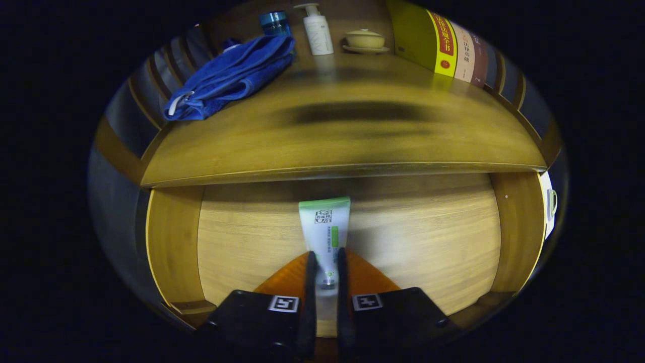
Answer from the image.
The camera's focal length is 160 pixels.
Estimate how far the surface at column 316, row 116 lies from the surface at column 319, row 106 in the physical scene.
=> 17 mm
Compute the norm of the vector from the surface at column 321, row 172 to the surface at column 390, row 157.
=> 42 mm
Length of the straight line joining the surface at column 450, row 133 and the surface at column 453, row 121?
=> 26 mm
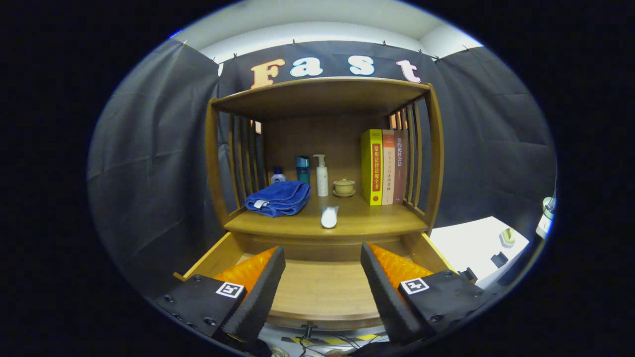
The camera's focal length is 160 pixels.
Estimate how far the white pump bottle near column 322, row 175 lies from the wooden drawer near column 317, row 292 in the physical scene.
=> 463 mm
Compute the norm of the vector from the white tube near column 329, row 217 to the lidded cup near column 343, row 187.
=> 246 mm
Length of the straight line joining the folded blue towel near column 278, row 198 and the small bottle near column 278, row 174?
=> 210 mm
